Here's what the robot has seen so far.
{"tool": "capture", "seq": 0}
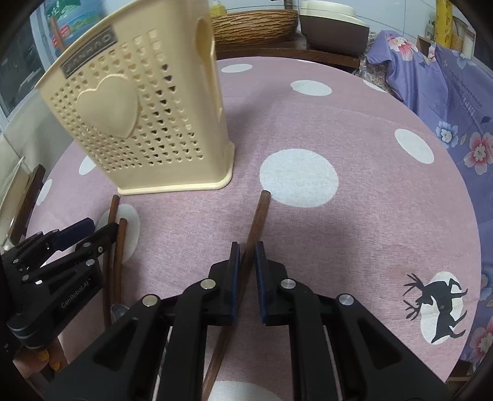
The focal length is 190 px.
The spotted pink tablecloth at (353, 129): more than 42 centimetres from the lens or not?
no
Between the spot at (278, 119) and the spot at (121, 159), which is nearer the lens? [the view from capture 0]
spot at (121, 159)
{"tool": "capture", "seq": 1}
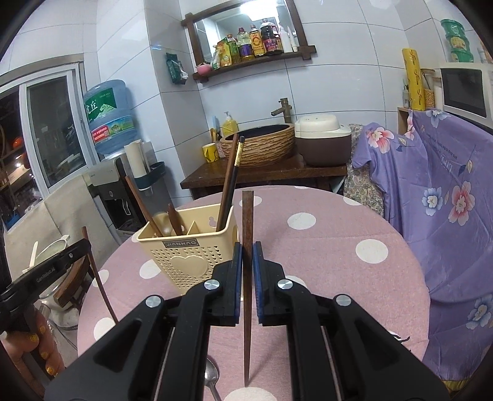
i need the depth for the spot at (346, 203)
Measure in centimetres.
46.1
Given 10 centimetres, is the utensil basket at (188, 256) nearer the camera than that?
no
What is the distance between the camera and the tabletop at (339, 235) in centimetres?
37.0
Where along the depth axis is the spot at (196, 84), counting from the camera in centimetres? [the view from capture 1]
107.4
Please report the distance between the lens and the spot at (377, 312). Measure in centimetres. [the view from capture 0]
9.0
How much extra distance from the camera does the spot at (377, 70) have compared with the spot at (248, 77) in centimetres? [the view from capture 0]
9.0
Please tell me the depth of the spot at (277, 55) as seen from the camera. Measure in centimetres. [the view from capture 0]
47.6
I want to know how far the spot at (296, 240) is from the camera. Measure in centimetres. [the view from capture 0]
13.1
